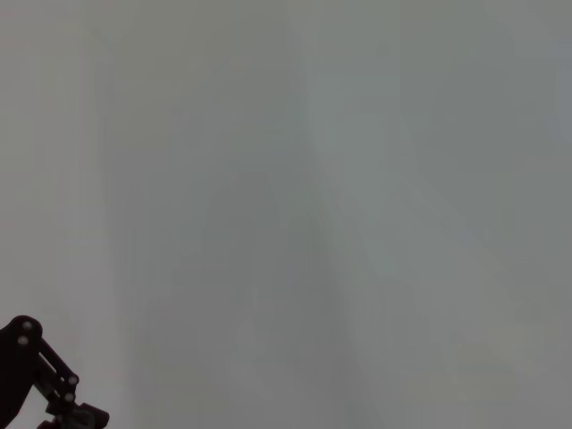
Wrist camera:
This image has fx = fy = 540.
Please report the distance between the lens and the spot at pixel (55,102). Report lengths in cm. roughly 53.2 centimeters
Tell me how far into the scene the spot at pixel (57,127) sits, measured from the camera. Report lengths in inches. roughly 21.0 inches
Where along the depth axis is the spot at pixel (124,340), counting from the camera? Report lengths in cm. roughly 53.5 centimeters
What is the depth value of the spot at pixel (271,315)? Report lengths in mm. roughly 504 millimeters
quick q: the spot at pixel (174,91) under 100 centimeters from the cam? yes
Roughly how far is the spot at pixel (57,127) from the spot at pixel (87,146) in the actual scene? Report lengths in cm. roughly 3.6 centimeters
